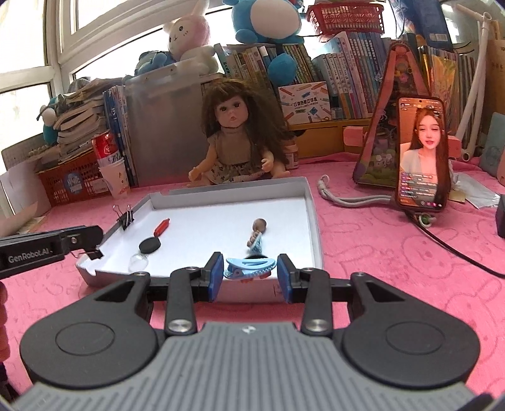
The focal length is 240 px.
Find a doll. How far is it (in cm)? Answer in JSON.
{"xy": [246, 130], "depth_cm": 48.0}
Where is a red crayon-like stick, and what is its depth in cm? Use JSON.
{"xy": [163, 224], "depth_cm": 36.5}
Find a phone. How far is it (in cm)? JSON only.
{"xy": [423, 186], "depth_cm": 25.9}
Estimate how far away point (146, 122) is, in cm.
57.5
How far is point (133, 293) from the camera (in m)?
0.070
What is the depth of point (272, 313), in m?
0.199
